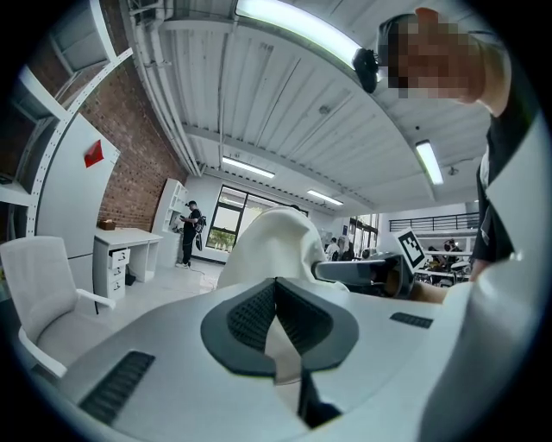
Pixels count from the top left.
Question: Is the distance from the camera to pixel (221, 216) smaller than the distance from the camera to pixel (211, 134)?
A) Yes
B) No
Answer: B

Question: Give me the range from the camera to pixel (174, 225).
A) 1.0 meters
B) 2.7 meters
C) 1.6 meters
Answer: B

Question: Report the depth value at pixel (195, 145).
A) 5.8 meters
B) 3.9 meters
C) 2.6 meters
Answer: C

